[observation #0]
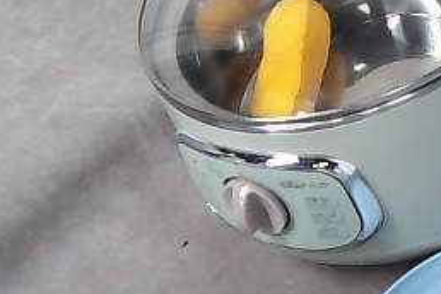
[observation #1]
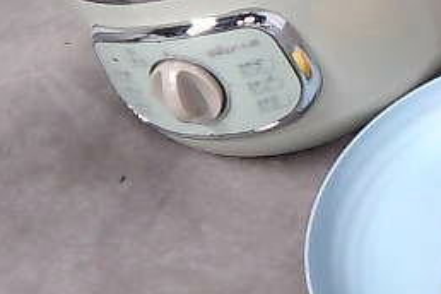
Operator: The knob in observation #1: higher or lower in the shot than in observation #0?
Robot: higher
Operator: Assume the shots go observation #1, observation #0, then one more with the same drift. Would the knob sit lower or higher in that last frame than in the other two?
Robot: lower
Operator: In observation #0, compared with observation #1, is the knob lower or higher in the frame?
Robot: lower
